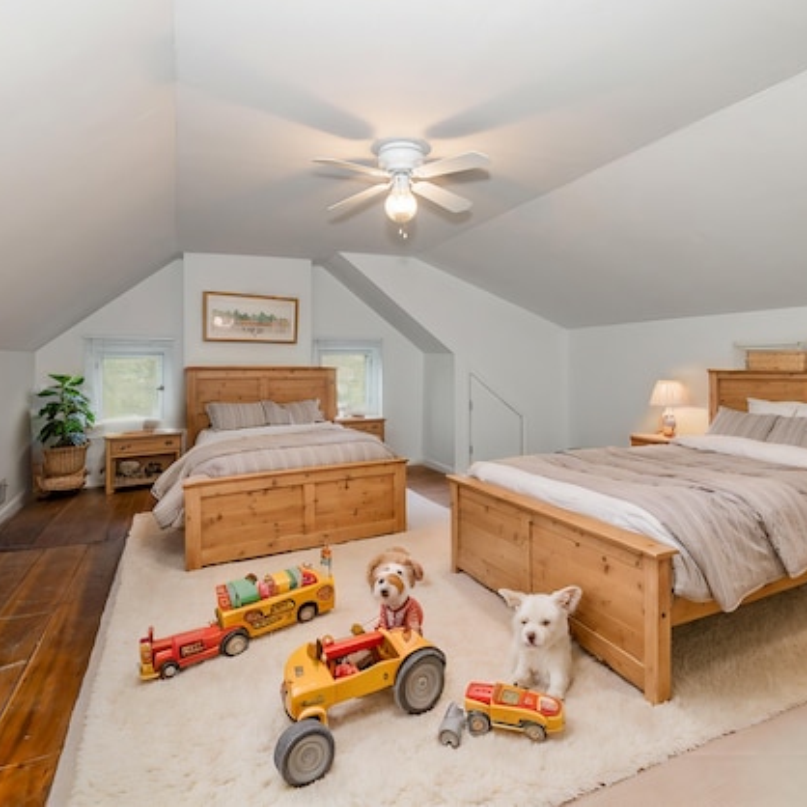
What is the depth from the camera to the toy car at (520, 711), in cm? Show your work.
Opposite edges: (463, 706), (565, 716)
Actual size across the view ≈ 34.4 cm
Size in pixels = √((565 - 463)² + (716 - 706)²) = 102 px
Focal length ≈ 500 px
Distance from the camera = focal length × actual size / size in pixels = 500 × 34.4 / 102 = 168.6 cm
